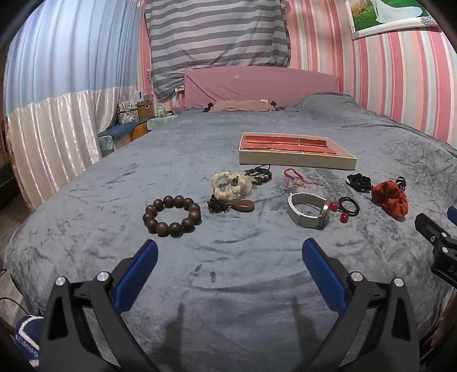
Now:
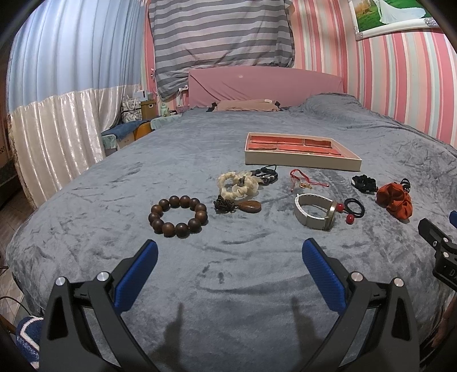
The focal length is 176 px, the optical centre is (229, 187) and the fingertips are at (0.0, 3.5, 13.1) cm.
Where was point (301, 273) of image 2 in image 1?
[292, 271]
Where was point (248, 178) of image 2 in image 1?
[242, 178]
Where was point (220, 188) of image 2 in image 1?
[213, 188]
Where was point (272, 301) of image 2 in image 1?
[263, 300]
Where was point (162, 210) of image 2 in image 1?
[156, 210]
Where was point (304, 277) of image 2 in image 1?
[296, 275]
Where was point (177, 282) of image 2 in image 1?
[170, 281]
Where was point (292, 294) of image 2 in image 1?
[284, 293]
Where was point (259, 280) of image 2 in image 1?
[251, 278]
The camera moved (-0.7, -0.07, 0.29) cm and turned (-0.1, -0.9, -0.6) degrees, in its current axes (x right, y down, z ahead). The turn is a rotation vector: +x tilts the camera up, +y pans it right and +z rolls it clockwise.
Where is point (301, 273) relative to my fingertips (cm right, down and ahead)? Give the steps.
Match in image 1: (292, 271)
Lens distortion: too large to triangulate
Depth ~ 16.4 cm
Right of the camera ~ 7.8 cm
Down from the camera ~ 9.3 cm
From the fingertips = (right, down, depth) - fingertips = (7.8, 9.3, 16.4) - (0.0, 3.5, 13.1) = (7.8, 5.8, 3.3) cm
If I closed now, would that point be between the fingertips? no
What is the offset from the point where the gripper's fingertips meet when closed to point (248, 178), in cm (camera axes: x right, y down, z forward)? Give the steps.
Match in image 1: (242, 178)
Lens distortion: small
With the camera's turn undone = (242, 178) rotated by (0.1, 0.9, 0.6) degrees = (245, 178)
Parallax in x = 245 - 248 = -3 px, too small to triangulate
Depth ~ 32.4 cm
Right of the camera = (x - centre x) * depth / focal length = (248 - 229) * 32.4 / 176 = 3.5 cm
Down from the camera = (y - centre y) * depth / focal length = (178 - 187) * 32.4 / 176 = -1.7 cm
From the fingertips = (right, down, depth) - fingertips = (3.5, -1.7, 32.4) - (0.0, 3.5, 13.1) = (3.5, -5.2, 19.3) cm
If I closed now, would that point be between the fingertips? no
